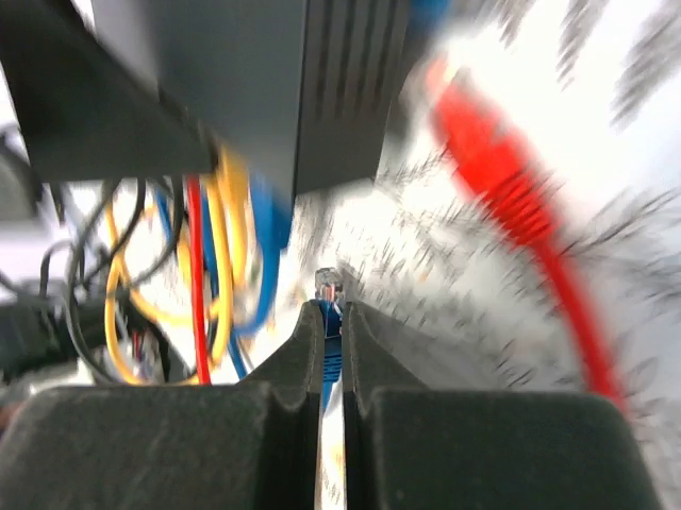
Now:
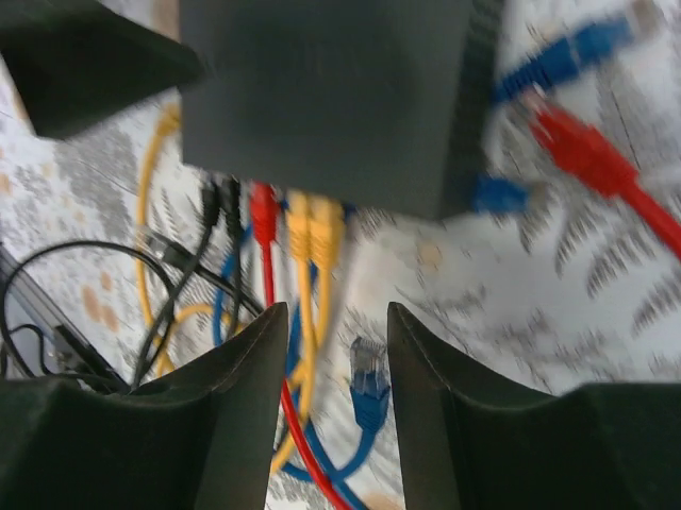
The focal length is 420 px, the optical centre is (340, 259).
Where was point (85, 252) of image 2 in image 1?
hidden
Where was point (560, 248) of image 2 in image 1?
[574, 25]
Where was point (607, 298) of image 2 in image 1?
[666, 116]
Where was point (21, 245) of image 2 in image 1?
hidden
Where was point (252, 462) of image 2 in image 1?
on the gripper
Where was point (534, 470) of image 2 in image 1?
on the gripper
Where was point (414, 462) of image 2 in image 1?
on the gripper
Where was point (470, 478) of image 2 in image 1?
on the gripper
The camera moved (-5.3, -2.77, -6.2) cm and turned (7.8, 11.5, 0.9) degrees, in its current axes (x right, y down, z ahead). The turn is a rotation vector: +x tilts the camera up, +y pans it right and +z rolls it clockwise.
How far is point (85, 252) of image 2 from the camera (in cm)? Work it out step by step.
Match in image 1: hidden, so can't triangulate
Depth by eye ≈ 40.4 cm
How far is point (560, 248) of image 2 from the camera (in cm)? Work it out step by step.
Match in image 1: (574, 25)
Lens distortion: small
Without the rotation = (574, 25) rotated by (-7.8, -11.5, -0.9) degrees = (461, 108)
Parallax in y = 108 − 248 = -140 px
Pixels from centre = 108 − 259 = -151 px
Depth = (focal length × move down − pixels from centre × move ahead) / parallax = (420 × (-2.77) − (-151) × (-6.2)) / (-140) = (-1163.4 − 936.2) / (-140) = -2099.6 / (-140) = 15.0 cm
